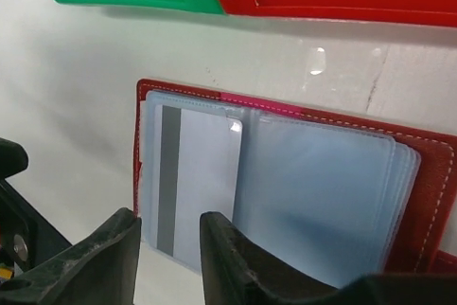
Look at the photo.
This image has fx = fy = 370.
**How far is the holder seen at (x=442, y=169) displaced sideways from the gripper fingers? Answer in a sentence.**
Measured sideways from the fingers, the position of the holder seen at (x=442, y=169) is 0.094 metres right.

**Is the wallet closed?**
No, it's open.

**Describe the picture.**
An open reddish-brown card holder with clear plastic sleeves and a white, grey-striped card lies on a pale surface, with black gripper fingers in front and green and red objects at the top edge.

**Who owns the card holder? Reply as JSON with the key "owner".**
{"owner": "can't tell from the photo"}

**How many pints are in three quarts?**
Six pints.

